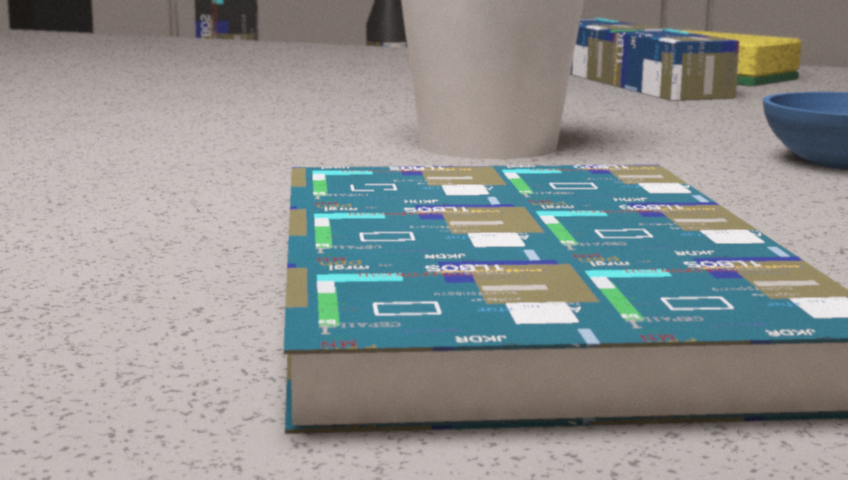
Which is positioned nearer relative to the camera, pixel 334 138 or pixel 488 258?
pixel 488 258

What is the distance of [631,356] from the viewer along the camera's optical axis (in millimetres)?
250

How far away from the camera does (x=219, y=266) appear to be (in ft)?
1.200

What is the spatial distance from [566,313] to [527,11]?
278 millimetres

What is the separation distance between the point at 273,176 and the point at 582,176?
0.467 feet

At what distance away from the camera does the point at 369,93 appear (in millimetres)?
754

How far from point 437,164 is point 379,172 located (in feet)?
0.373

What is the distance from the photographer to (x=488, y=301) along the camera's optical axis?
0.898 feet

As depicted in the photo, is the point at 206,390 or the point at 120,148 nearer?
the point at 206,390

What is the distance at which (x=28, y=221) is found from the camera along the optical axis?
1.373 ft

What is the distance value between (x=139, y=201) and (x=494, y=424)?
0.787ft

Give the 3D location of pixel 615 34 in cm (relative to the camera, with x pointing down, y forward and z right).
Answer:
(-13.2, 79.4, 12.3)

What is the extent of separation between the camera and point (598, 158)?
1.794 feet

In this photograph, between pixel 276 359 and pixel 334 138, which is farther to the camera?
pixel 334 138

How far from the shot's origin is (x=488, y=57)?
525mm

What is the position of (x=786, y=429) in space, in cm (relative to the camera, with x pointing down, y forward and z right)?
(3.9, 25.0, 7.4)

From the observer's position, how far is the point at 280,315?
0.320 meters
